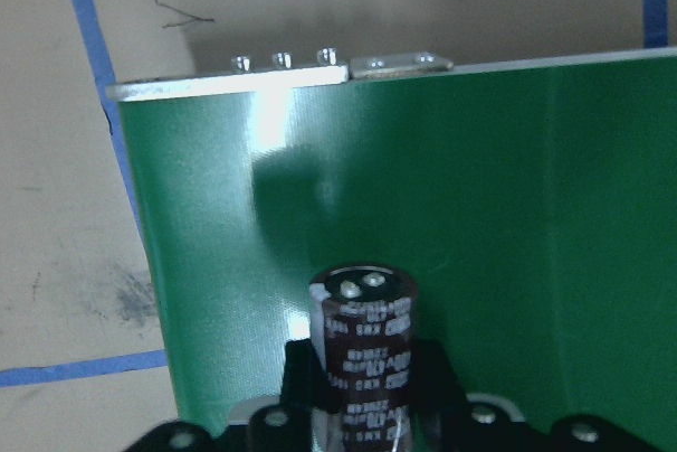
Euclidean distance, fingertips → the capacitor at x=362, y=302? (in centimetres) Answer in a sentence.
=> The distance separating the capacitor at x=362, y=302 from the fingertips is 3.5 cm.
